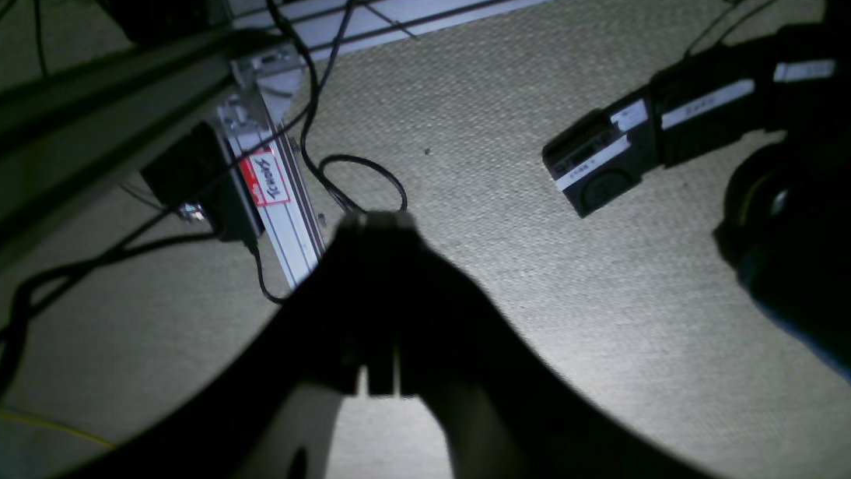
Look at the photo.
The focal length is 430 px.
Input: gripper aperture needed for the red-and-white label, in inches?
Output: 2
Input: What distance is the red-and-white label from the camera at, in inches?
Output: 23
